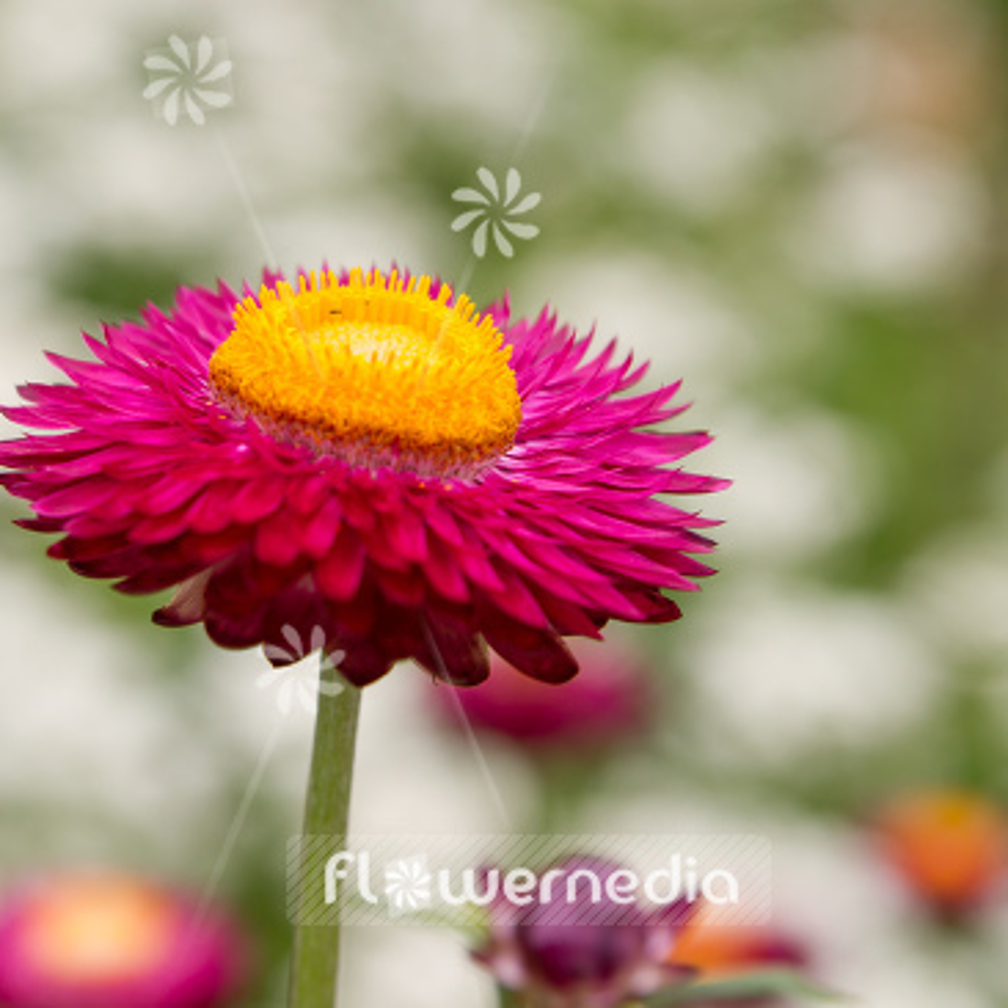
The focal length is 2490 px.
### For this image, is the yellow disc floret at <373, 373> less than 5.3 inches away from the camera? Answer yes or no.
no

### What's the camera's distance to the point at <439, 643> in inches?
6.5 inches

### What is the true 3D distance from the point at <191, 521> to the yellow disc floret at <373, 373> in inches?
0.8 inches

### Give the depth of the point at <122, 453> relative to the camera. Report lengths in inches.
6.7 inches

### Report the point-to-point distance between the point at <439, 643> and the point at <122, 453>. Report lengths in inches.
1.0 inches

### Does the point at <191, 521> sit beyond the 10 inches mark from the camera? Answer yes or no.
no

